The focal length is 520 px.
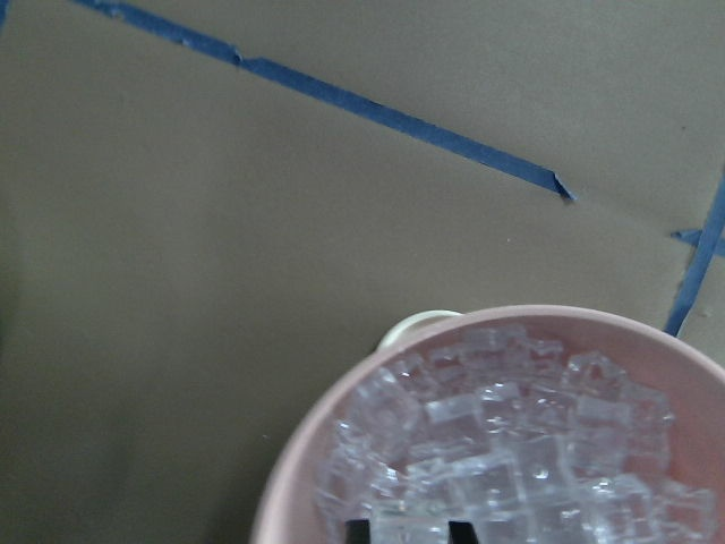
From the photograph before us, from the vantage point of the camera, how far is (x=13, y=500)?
0.277 metres

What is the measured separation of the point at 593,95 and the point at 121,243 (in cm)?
26.3

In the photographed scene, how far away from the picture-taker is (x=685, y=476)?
0.735 feet

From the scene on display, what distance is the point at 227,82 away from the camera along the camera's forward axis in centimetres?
27.9

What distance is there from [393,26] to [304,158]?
85 mm

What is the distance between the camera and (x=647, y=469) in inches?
8.74

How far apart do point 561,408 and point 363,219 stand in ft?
0.437

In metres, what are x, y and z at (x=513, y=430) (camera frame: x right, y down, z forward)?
(0.064, 0.068, 0.222)

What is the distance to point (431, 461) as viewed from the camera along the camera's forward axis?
224 millimetres

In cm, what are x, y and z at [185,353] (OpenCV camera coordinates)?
(-9.5, 4.4, 27.9)

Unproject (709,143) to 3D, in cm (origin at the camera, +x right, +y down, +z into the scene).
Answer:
(18.5, -6.8, 28.0)

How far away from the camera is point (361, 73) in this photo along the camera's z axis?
0.916ft

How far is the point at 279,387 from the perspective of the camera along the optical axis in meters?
0.279

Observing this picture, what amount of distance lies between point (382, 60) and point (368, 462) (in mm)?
202

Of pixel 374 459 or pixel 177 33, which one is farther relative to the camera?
pixel 177 33

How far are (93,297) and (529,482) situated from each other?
0.764 ft

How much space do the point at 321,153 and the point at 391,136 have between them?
0.126 ft

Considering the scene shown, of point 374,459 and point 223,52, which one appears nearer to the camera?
point 374,459

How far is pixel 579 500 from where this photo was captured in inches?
8.40

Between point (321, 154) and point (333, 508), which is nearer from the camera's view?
point (333, 508)

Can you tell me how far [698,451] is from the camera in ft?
0.709
